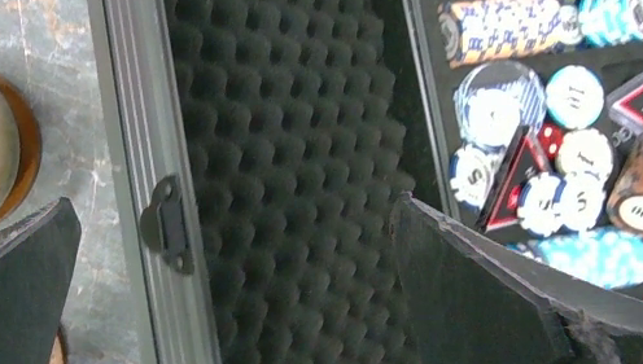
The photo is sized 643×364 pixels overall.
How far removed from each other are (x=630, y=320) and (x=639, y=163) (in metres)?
0.341

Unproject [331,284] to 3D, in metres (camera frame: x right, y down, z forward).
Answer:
(0.003, 0.050, 0.281)

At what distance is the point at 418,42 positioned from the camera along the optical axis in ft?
1.155

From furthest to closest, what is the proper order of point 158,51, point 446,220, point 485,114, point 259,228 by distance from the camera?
point 485,114, point 259,228, point 158,51, point 446,220

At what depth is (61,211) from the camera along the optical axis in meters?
0.128

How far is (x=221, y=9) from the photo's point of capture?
0.797 ft

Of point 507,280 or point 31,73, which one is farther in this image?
point 31,73

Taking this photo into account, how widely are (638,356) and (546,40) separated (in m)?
0.332

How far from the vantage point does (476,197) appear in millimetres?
361

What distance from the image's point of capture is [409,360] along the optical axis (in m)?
0.327

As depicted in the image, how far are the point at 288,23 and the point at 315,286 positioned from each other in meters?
0.132

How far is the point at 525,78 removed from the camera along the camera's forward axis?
370 mm

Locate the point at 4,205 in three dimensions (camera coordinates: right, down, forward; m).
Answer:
(-0.192, 0.015, 0.317)

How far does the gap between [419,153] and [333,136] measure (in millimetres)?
71

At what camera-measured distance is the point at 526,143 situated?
1.191 feet

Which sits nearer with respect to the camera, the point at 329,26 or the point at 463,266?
the point at 463,266

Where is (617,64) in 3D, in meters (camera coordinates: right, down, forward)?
(0.196, -0.080, 0.403)

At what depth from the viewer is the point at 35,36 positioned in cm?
33.4

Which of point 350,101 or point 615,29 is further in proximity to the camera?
point 615,29

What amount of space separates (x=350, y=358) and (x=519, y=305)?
0.208m

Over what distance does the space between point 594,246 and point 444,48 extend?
0.152 meters

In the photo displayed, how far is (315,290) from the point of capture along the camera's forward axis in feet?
0.885

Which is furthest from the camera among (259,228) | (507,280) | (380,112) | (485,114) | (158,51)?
(485,114)
